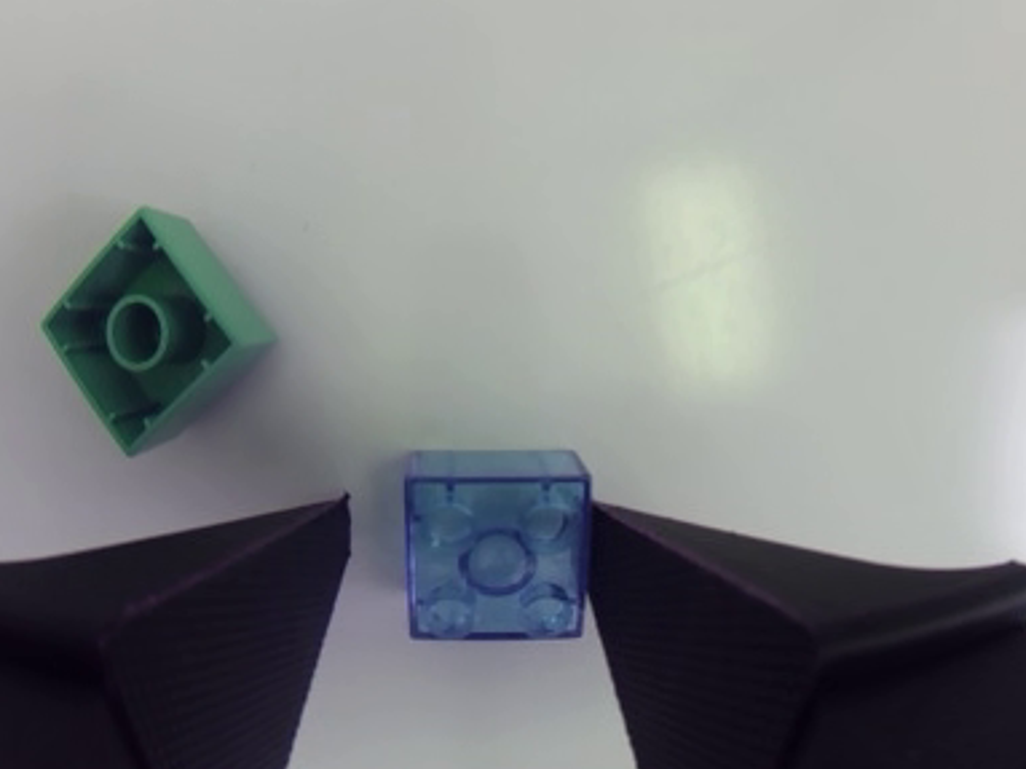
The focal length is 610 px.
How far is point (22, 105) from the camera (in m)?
0.113
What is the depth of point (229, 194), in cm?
11.5
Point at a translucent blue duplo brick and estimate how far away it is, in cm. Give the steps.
Location: (499, 505)
Edges: (408, 545), (588, 545)
Size in the image = 588 - 408 = 180 px
True size ~ 3.1 cm
Distance = focal length * true size / size in the image = 610 * 3.1 / 180 = 10.5 cm
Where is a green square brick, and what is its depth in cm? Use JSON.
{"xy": [159, 333], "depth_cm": 10.7}
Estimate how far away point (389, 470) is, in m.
0.119
